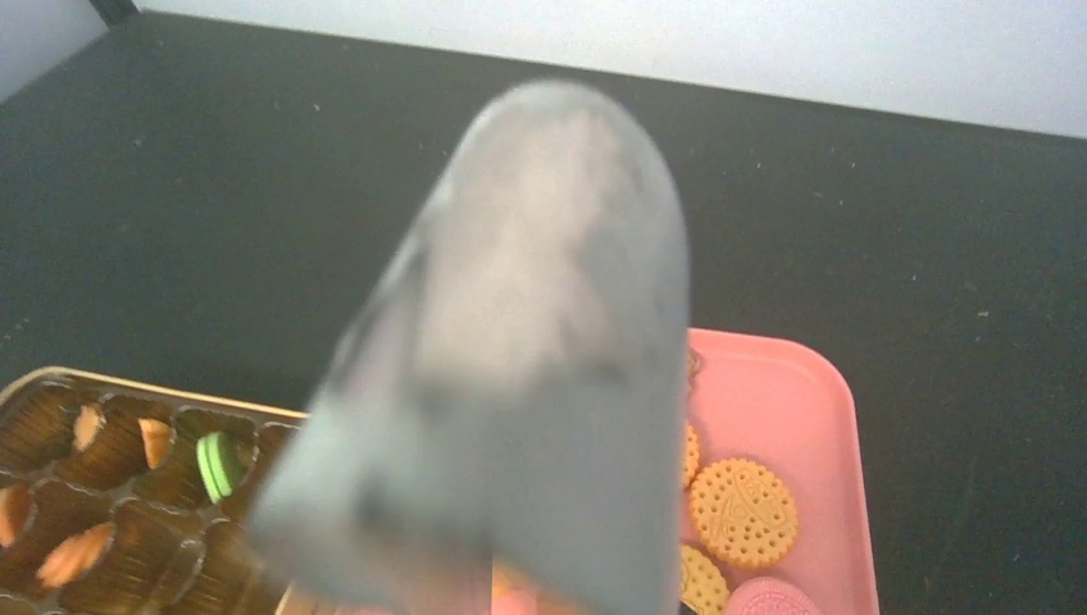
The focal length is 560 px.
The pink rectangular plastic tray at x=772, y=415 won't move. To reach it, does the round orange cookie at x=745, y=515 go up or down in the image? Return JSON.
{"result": "up"}
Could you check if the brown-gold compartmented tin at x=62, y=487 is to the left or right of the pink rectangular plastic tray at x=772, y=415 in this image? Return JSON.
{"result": "left"}
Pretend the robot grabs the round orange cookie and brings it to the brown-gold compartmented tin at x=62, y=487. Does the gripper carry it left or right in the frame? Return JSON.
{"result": "left"}
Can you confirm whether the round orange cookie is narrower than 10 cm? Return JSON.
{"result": true}
